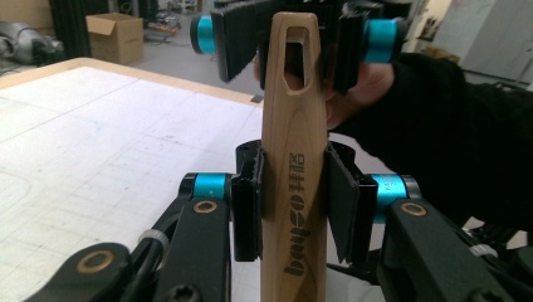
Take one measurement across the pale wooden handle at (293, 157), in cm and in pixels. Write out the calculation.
Real span ≈ 1.8 cm
Edge pixels: (264, 157), (323, 157)
Span in pixels = 323 − 264 = 59 px
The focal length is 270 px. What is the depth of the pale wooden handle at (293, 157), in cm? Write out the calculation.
Depth = focal length × real span / span in pixels = 270 × 1.8 / 59 = 8.2 cm
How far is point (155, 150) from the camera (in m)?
0.366
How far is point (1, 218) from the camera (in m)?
0.241
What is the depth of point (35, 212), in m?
0.252
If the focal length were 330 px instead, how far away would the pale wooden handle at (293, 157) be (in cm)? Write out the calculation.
Depth = focal length × real span / span in pixels = 330 × 1.8 / 59 = 10.1 cm
